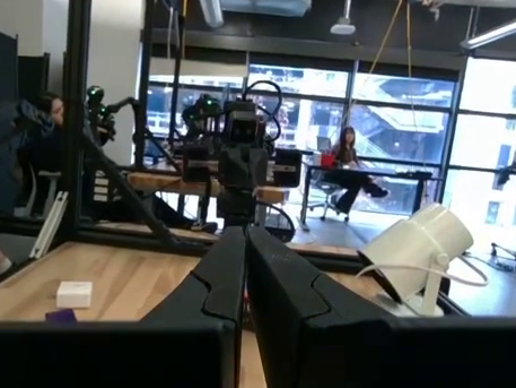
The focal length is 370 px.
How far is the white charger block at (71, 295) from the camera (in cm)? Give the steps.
Actual size ≈ 4.6 cm
Edge pixels: (57, 295), (90, 295)
Size in pixels = 90 − 57 = 33 px
Depth = focal length × actual size ÷ size in pixels = 370 × 4.6 ÷ 33 = 51.6 cm
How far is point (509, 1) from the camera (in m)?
3.723
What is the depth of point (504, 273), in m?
3.207
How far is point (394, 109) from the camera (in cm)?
407.2
